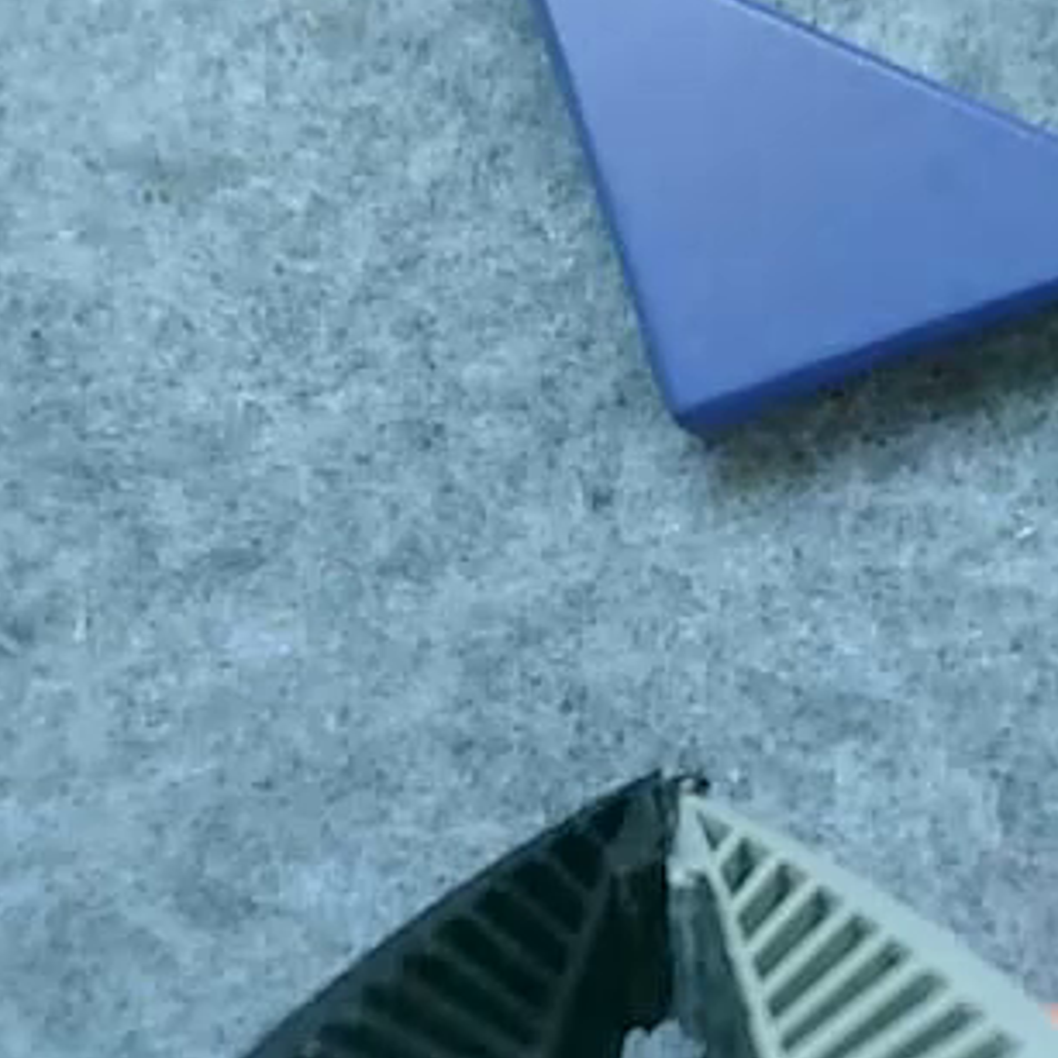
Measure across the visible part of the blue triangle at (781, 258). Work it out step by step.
True size ≈ 3.3 cm
Edge pixels: (705, 431), (871, 56)
Size in pixels = √((871 - 705)² + (431 - 56)²) = 410 px
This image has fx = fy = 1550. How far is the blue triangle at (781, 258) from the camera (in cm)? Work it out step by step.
Depth = focal length × true size / size in pixels = 1550 × 3.3 / 410 = 12.5 cm
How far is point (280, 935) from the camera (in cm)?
13.6
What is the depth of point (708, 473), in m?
0.13
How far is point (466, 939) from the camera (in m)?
0.10
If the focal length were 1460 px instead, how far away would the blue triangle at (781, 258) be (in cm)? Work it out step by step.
Depth = focal length × true size / size in pixels = 1460 × 3.3 / 410 = 11.8 cm
